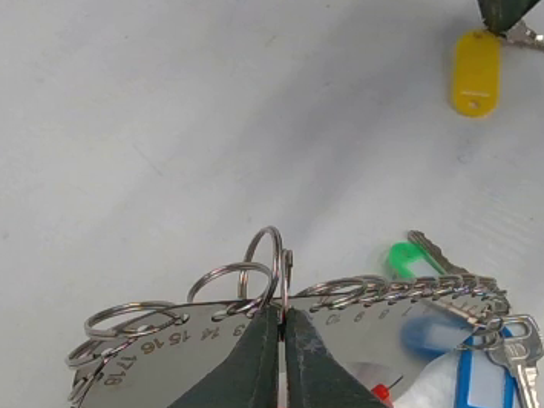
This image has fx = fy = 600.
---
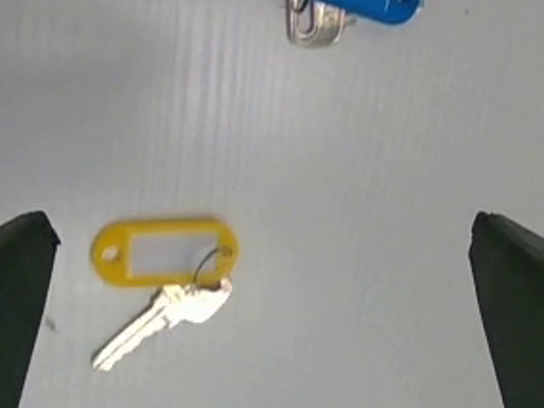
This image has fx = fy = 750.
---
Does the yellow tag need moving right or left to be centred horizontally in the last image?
right

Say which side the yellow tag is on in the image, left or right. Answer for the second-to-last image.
right

